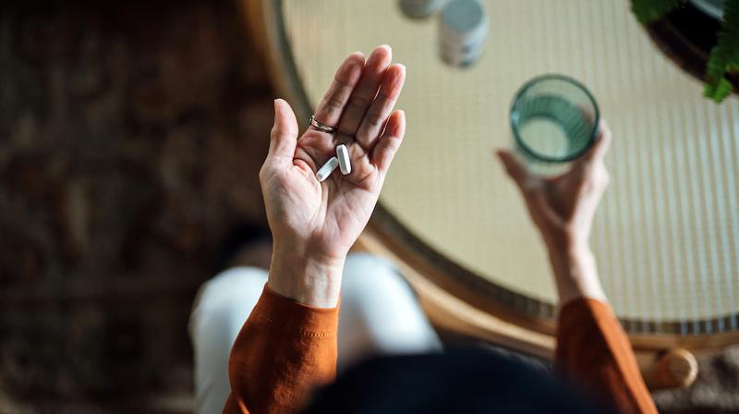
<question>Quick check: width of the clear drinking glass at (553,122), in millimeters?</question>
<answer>roughly 78 mm</answer>
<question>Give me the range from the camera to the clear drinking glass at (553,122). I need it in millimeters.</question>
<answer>roughly 772 mm</answer>
